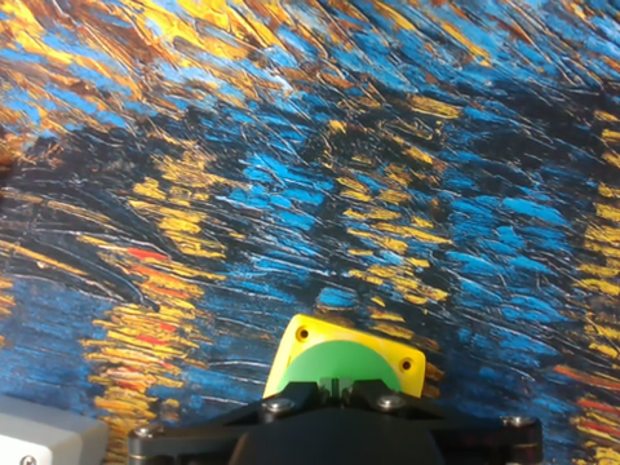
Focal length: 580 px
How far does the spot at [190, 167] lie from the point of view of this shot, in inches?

14.6 inches

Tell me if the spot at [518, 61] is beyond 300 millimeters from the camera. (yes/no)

yes

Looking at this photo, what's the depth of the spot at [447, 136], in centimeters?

36.5 centimeters

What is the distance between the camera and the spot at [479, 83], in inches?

14.5 inches

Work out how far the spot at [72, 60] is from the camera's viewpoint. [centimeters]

38.5 centimeters

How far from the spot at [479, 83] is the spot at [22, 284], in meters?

0.309 meters

